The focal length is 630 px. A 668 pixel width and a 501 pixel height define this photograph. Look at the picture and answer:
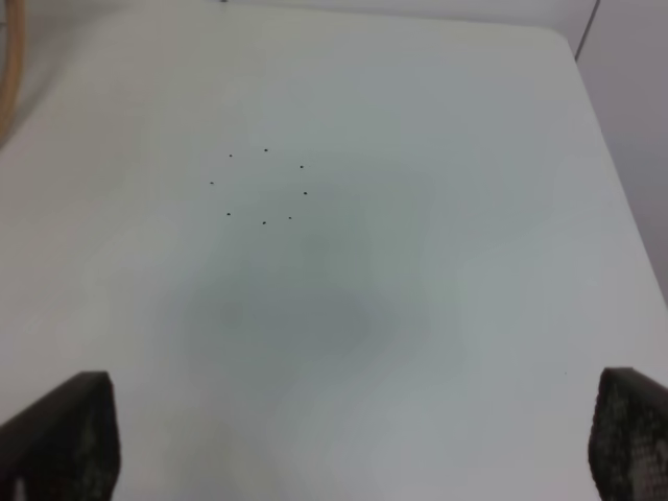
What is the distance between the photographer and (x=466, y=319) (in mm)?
427

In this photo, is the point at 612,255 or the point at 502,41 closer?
the point at 612,255

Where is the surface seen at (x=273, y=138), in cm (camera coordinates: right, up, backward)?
(-5.2, 9.5, -53.4)

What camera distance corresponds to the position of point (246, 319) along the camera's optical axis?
0.41m

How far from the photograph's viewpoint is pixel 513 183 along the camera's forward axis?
0.52 m

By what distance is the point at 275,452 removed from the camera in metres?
0.36

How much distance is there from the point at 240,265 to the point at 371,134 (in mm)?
179

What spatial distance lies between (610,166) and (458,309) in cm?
21.2

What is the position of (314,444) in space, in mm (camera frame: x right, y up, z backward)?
(-12, -110, -363)

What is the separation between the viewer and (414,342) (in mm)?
412

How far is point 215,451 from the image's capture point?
35.7 cm

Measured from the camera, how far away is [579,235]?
48.4 cm

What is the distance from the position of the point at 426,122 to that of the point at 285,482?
1.109ft

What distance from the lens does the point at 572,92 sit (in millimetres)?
605

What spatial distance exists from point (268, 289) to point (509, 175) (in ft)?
0.74

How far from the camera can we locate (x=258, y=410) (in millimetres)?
375

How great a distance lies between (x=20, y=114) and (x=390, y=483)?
0.42m

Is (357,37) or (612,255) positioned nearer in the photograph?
(612,255)

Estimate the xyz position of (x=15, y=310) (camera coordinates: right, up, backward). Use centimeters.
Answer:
(-20.4, -3.8, -40.8)

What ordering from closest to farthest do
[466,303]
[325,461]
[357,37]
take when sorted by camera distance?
[325,461], [466,303], [357,37]

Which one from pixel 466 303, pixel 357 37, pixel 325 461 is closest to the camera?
pixel 325 461

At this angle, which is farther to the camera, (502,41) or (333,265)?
(502,41)

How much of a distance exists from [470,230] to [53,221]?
304mm
